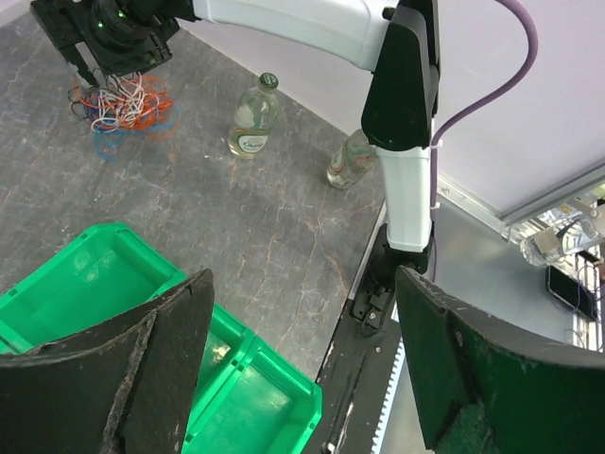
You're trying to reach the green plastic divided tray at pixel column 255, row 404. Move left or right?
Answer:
Left, I think.
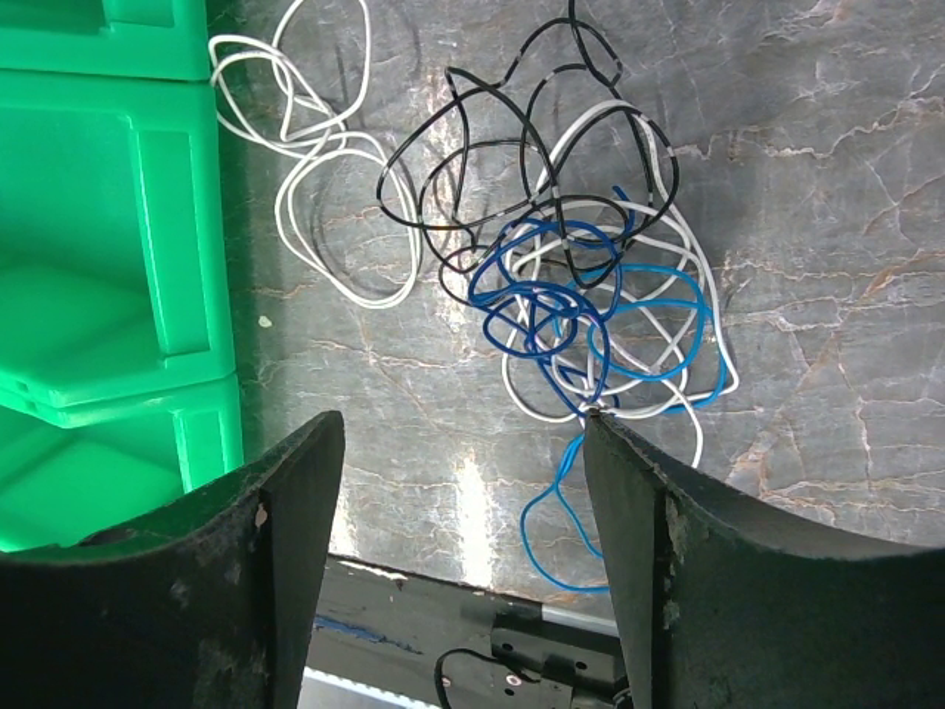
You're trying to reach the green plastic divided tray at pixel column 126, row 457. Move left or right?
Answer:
Left, I think.
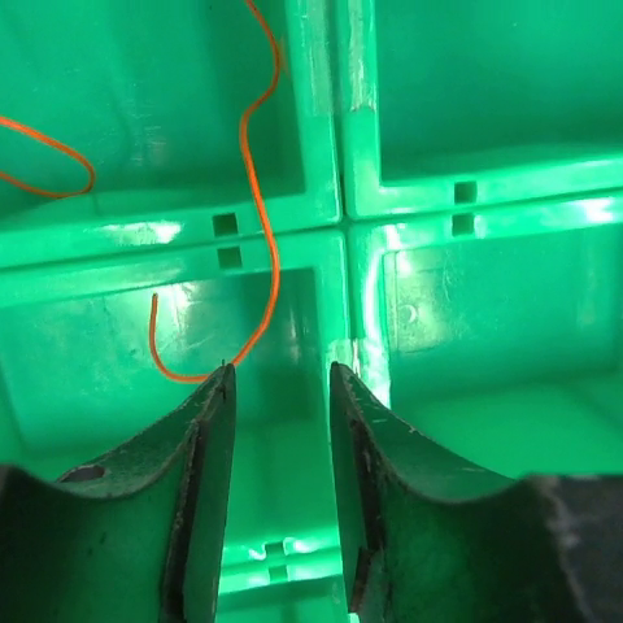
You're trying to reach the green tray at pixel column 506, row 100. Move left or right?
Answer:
Right, I think.
